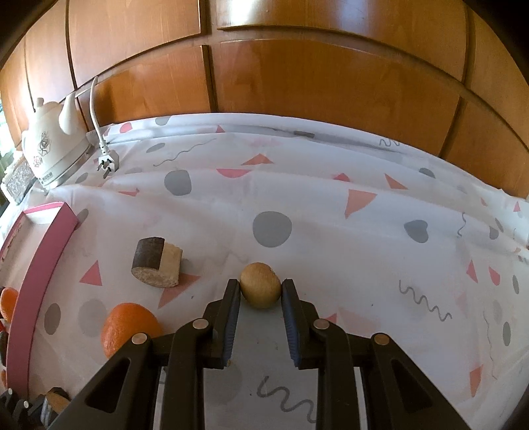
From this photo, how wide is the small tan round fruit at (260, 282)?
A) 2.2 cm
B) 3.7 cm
A)
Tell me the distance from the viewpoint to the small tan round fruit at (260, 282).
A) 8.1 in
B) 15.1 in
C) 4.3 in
C)
